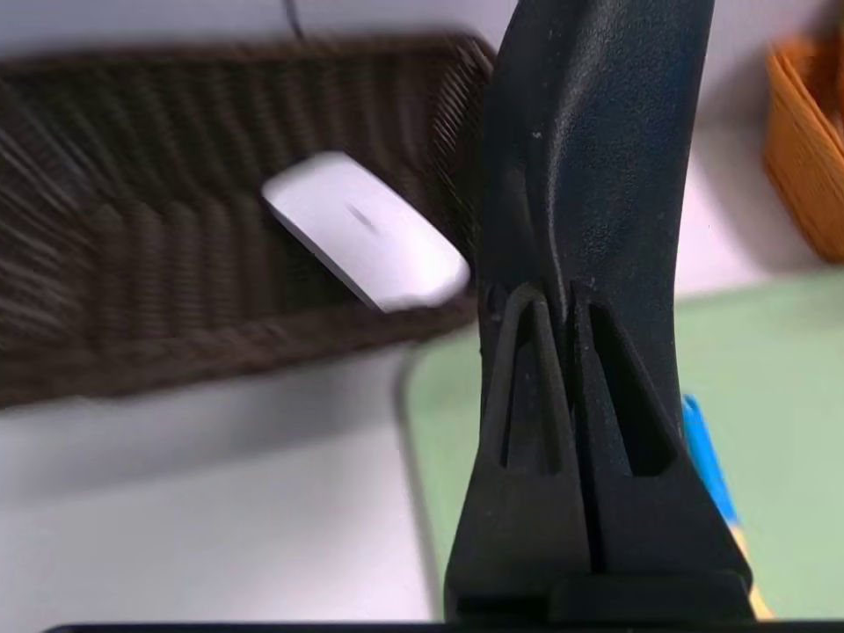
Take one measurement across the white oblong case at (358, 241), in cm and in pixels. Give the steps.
Physical size ≈ 6.4 cm
Opposite edges: (331, 271), (401, 196)
Apparent size = √((401 − 331)² + (271 − 196)²) = 103 px
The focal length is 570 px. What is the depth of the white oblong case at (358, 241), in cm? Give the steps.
Distance = focal length × physical size / apparent size = 570 × 6.4 / 103 = 35.4 cm
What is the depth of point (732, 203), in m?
0.45
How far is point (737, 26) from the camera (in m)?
0.40
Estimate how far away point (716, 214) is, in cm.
44.5
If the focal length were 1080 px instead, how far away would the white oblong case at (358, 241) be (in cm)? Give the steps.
Distance = focal length × physical size / apparent size = 1080 × 6.4 / 103 = 67.1 cm
